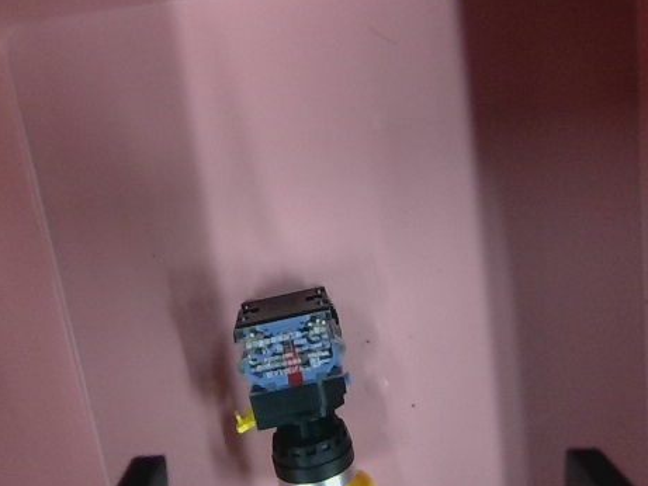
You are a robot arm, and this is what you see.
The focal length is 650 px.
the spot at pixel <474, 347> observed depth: 24.8cm
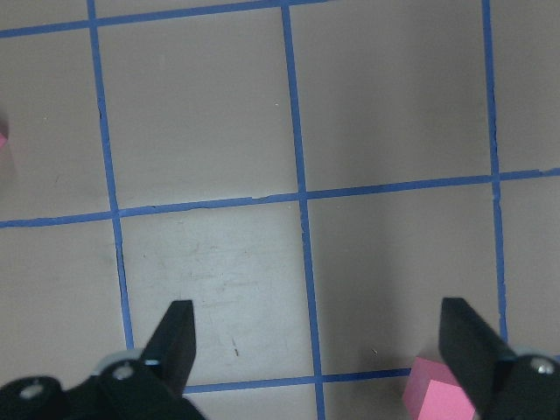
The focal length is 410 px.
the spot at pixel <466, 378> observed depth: 12.0cm
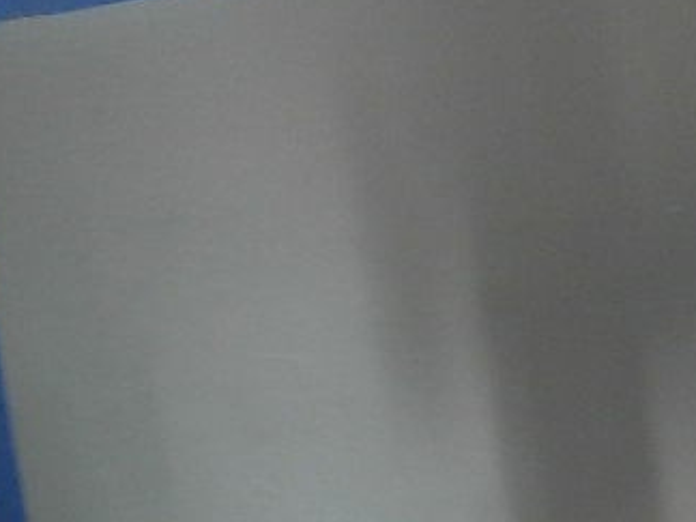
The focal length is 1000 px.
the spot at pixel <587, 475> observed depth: 22.5cm
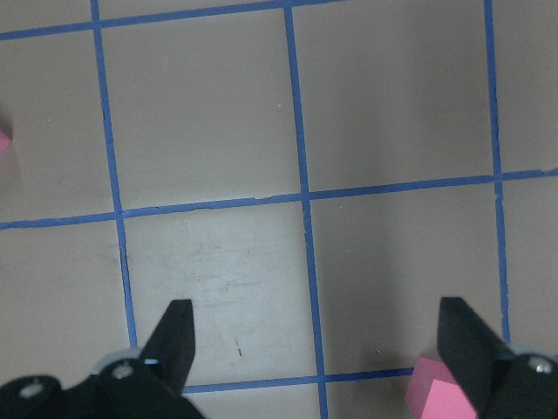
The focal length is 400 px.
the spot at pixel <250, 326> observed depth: 51.5cm
